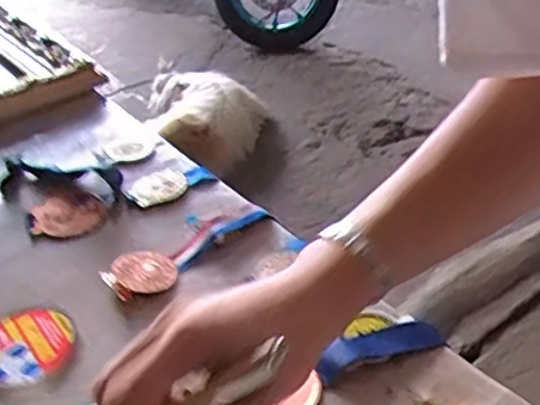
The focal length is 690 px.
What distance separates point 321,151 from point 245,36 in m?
0.801

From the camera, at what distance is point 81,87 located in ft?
2.808

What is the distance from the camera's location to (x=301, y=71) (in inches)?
104.48

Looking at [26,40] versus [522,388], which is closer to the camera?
[26,40]

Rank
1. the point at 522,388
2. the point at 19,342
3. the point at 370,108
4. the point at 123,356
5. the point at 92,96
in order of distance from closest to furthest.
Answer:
the point at 123,356 → the point at 19,342 → the point at 92,96 → the point at 522,388 → the point at 370,108

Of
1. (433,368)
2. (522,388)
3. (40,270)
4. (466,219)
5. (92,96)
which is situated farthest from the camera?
(522,388)

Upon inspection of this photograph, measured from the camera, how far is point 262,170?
6.693 feet

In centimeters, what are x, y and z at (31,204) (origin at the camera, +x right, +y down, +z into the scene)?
(-22.3, 0.2, 65.8)

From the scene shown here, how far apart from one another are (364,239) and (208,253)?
232 millimetres

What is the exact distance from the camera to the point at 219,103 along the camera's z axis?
2108mm

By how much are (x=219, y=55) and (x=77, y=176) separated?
214.0 cm

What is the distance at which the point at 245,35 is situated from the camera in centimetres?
274.9

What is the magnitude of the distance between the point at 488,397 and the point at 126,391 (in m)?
0.244

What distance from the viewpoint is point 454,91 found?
7.954ft

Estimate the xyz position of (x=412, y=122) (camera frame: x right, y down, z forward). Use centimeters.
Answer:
(47.5, -26.6, 227.1)

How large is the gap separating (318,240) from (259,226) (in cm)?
21.0

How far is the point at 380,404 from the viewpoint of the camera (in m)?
0.451

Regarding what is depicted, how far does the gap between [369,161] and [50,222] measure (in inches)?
61.79

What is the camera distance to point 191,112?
205.5 centimetres

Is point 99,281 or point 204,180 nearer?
point 99,281

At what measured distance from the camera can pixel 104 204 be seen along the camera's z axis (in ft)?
2.163

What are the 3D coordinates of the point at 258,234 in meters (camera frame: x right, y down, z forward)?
(-0.010, 0.028, 0.607)

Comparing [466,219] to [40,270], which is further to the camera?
[40,270]
